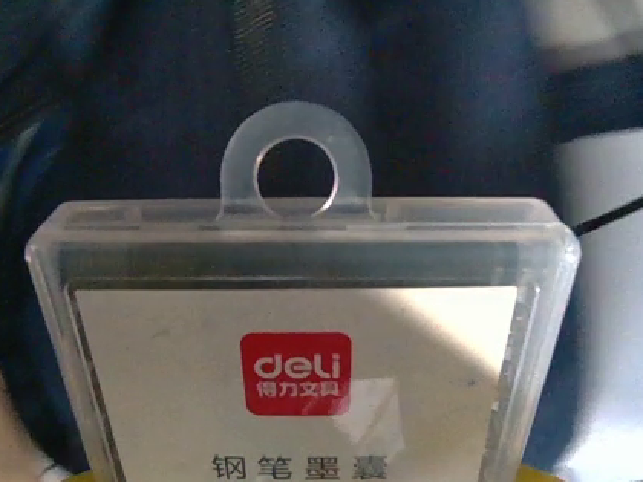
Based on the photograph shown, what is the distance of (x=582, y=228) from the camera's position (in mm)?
227

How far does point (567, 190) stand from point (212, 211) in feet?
0.620

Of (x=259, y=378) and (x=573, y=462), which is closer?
(x=259, y=378)

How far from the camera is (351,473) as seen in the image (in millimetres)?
76

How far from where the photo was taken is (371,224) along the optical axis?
66mm

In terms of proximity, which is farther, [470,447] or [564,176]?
[564,176]

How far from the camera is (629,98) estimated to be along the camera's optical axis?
207 millimetres

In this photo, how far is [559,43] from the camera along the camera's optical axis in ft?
0.715

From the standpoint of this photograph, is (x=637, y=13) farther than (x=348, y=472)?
Yes

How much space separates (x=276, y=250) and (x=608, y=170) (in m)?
0.187

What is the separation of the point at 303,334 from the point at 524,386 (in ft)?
0.088

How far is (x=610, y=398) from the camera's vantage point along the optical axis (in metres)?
0.234

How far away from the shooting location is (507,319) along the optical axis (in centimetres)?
6.8

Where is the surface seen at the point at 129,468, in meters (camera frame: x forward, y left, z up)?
(0.075, 0.025, -0.029)

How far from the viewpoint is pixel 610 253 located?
223 mm

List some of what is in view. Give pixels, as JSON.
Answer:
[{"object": "clear plastic box", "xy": [291, 418]}]

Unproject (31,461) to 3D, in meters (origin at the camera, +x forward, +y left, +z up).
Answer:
(0.728, 0.369, -0.280)
